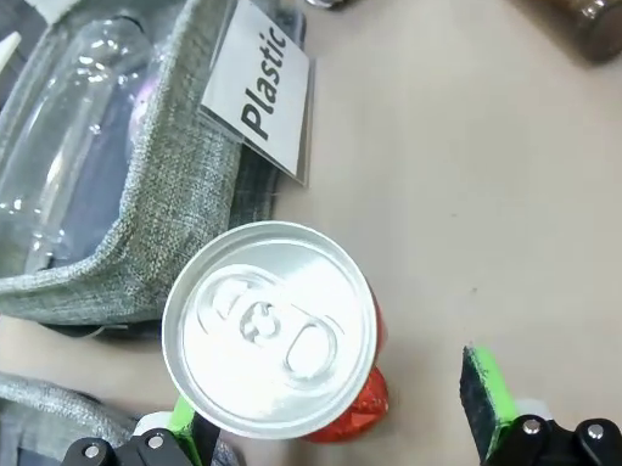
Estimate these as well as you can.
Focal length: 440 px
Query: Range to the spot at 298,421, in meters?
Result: 0.093 m.
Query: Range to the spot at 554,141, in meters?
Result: 0.222 m.
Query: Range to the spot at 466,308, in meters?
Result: 0.201 m.
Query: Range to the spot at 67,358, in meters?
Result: 0.276 m.
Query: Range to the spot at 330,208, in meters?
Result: 0.254 m.
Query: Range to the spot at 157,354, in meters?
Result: 0.250 m.
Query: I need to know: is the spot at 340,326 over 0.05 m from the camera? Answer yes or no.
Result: Yes.
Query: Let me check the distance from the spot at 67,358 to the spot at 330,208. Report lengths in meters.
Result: 0.213 m.
